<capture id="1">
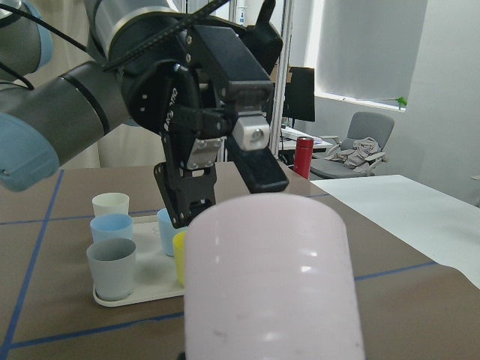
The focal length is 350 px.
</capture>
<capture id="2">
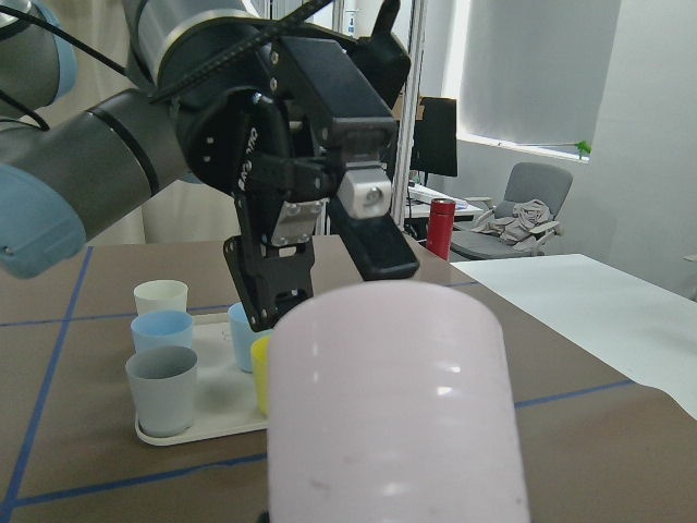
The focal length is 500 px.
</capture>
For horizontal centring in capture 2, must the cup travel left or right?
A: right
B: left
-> A
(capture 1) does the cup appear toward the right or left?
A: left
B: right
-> A
